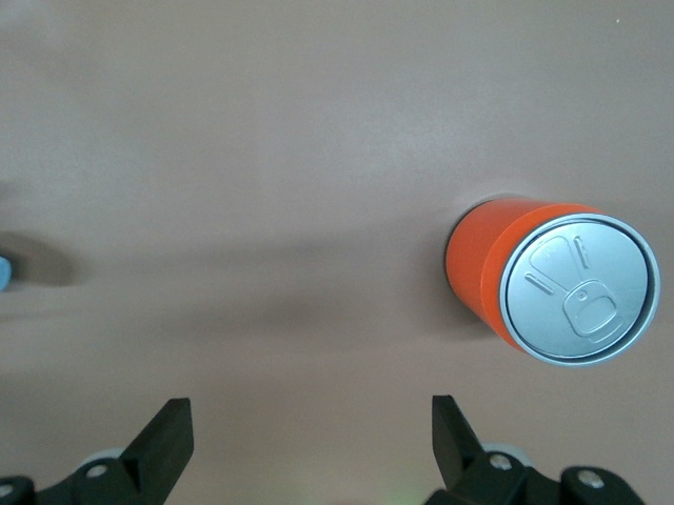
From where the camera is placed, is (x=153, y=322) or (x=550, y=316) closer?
(x=550, y=316)

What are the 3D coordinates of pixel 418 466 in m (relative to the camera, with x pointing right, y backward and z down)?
(0.133, -0.682, 0.358)

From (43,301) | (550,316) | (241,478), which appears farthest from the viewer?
(241,478)

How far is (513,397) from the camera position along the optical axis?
2.150 feet

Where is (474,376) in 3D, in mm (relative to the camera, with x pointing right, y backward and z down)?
(216, -651, 196)

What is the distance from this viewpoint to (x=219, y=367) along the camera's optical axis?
65.6 cm

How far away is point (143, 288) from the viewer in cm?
63.5

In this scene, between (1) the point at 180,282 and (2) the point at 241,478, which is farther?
(2) the point at 241,478

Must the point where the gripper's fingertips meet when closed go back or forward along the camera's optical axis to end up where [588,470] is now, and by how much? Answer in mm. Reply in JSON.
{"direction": "back", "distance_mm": 69}

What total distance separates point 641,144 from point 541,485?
25.55 inches

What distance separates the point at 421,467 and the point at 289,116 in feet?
1.99

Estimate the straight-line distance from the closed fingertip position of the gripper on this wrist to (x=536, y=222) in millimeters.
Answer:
348

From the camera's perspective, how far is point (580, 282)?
0.42 m

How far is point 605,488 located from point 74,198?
70.8 cm

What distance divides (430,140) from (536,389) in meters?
0.43

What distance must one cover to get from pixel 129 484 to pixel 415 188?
1.801 ft

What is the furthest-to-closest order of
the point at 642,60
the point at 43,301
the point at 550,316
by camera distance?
1. the point at 43,301
2. the point at 642,60
3. the point at 550,316

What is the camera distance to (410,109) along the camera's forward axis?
22.85 inches

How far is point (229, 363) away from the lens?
0.65 m

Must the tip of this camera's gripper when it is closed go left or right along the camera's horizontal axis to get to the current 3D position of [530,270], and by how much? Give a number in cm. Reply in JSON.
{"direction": "right", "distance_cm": 20.8}

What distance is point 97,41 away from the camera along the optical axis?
57.0cm

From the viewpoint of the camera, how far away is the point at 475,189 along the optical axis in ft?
1.96

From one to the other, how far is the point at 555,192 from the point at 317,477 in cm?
59.8

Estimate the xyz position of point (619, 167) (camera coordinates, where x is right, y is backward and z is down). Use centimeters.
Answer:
(40.8, -58.8, -12.6)

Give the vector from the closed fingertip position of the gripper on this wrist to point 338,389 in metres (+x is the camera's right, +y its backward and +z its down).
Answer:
(0.009, -0.495, 0.160)

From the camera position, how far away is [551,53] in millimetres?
563
